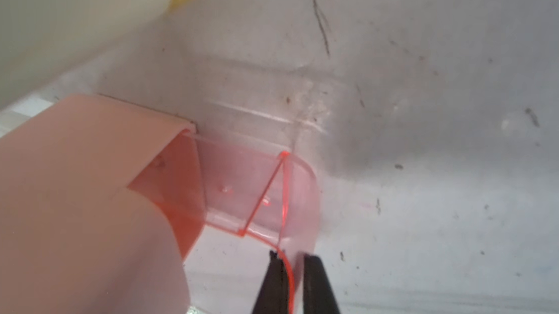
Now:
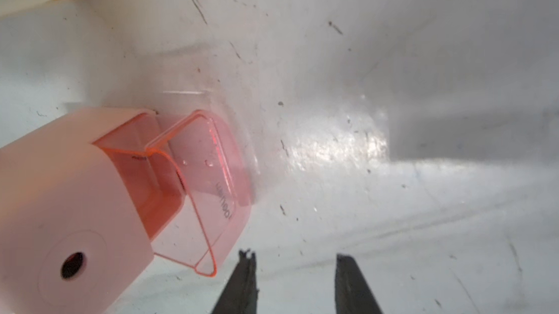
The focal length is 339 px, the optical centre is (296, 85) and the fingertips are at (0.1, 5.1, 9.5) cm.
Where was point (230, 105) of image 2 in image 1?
[320, 148]
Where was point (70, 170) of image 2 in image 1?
[118, 242]
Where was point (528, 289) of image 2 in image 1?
out of view
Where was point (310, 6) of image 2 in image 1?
[510, 84]
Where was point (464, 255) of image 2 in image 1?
out of view
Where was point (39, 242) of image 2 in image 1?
out of view
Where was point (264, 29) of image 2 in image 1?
[422, 87]
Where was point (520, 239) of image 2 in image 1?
out of view
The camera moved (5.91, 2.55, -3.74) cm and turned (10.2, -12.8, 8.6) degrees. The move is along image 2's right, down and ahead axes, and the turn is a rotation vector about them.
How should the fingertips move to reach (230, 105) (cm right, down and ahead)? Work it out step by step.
Match in image 1: (320, 148)
Lens distortion: small
Without the rotation = (320, 148) rotated by (-10.2, 12.8, -8.6) degrees = (417, 207)
Disparity in x = 417 − 230 = 187 px
Pixels from centre = 417 − 296 = 121 px
Depth = (focal length × move right − pixels from centre × move ahead) ÷ disparity = (339 × 5.91 − 121 × (-3.74)) ÷ 187 = (2003.49 − (-452.54)) ÷ 187 = 2456.03 ÷ 187 = 13.1 cm
Right of the camera = (x − centre x) × depth ÷ focal length = (230 − 296) × 13.1 ÷ 339 = -2.6 cm
Down from the camera = (y − centre y) × depth ÷ focal length = (105 − 85) × 13.1 ÷ 339 = 0.8 cm
Offset = (right, down, depth) − fingertips = (-2.6, 0.8, 13.1) − (0.1, 5.1, 9.5) = (-2.7, -4.3, 3.6) cm
Would the fingertips close on that exact spot? no
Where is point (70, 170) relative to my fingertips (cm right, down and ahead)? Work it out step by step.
Match in image 1: (118, 242)
Lens distortion: small
Without the rotation = (118, 242) rotated by (-10.2, 12.8, -8.6) degrees = (222, 326)
Disparity in y = 326 − 170 = 156 px
Pixels from centre = 326 − 85 = 241 px
Depth = (focal length × move down − pixels from centre × move ahead) ÷ disparity = (339 × 2.55 − 241 × (-3.74)) ÷ 156 = (864.45 − (-901.34)) ÷ 156 = 1765.79 ÷ 156 = 11.3 cm
Right of the camera = (x − centre x) × depth ÷ focal length = (70 − 296) × 11.3 ÷ 339 = -7.5 cm
Down from the camera = (y − centre y) × depth ÷ focal length = (170 − 85) × 11.3 ÷ 339 = 2.8 cm
Offset = (right, down, depth) − fingertips = (-7.5, 2.8, 11.3) − (0.1, 5.1, 9.5) = (-7.6, -2.3, 1.8) cm
Would the fingertips close on that exact spot? no
